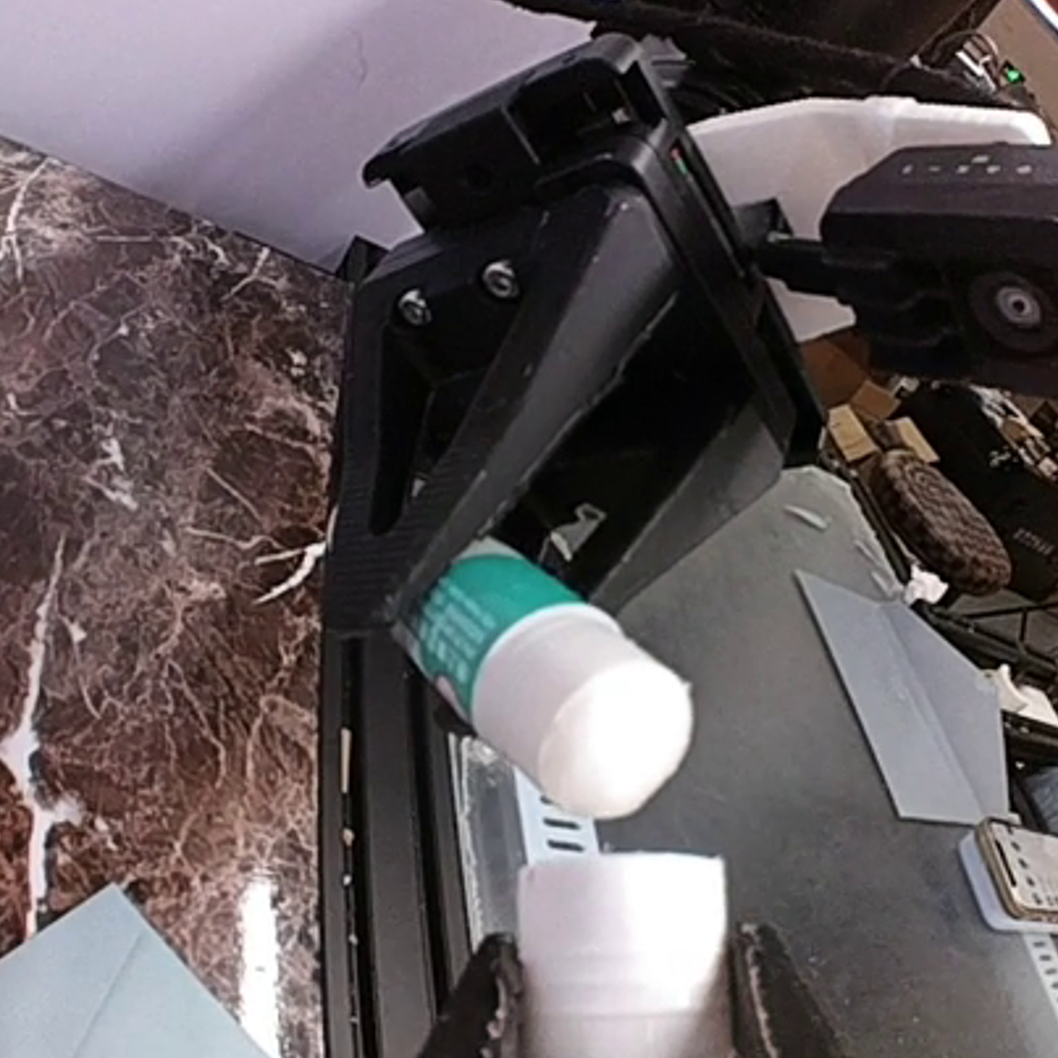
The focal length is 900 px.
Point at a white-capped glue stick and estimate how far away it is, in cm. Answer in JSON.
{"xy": [544, 676], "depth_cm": 10.2}
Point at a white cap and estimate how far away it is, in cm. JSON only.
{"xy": [620, 930], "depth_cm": 8.0}
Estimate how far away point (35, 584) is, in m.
0.296
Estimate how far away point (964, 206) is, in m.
0.115
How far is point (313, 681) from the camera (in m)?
0.351
